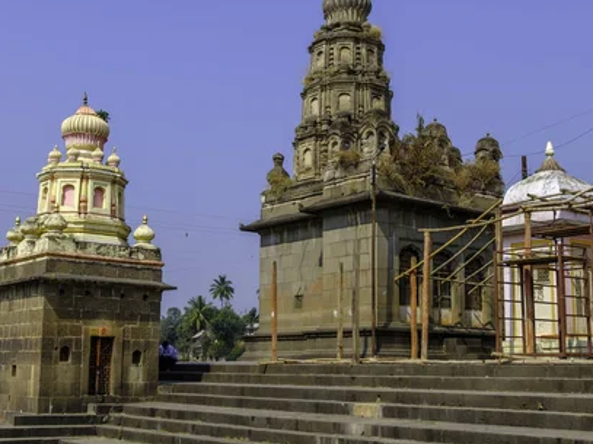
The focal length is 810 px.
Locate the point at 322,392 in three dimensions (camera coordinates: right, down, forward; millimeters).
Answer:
(475, 3098, 14894)

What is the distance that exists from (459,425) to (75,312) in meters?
8.94

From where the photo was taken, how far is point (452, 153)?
24.7 metres

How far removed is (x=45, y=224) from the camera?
17.7 metres

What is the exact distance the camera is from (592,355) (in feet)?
50.0

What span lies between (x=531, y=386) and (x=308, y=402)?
4.07 m

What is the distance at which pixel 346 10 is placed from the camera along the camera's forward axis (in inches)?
1160

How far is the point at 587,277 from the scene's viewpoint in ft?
55.6

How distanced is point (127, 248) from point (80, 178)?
2.30m

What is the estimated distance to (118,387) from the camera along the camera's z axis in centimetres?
1756

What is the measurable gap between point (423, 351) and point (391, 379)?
6.44ft

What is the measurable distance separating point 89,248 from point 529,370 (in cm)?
954

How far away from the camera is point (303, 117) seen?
99.0 ft

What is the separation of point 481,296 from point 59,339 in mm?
12652

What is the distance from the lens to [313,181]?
25568 mm

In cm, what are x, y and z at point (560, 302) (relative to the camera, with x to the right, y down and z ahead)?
(490, 149, 1527)

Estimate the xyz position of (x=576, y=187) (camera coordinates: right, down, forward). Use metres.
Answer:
(8.20, -1.03, 24.00)

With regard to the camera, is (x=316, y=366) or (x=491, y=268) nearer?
(x=316, y=366)

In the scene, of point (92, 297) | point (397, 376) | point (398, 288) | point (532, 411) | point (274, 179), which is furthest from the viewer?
point (274, 179)

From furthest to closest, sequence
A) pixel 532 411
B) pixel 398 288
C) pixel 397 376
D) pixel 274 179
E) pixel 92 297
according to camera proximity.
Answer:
pixel 274 179, pixel 398 288, pixel 92 297, pixel 397 376, pixel 532 411

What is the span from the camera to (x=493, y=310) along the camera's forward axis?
24.1 m

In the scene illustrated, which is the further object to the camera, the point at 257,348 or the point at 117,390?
the point at 257,348

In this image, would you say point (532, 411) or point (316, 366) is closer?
point (532, 411)
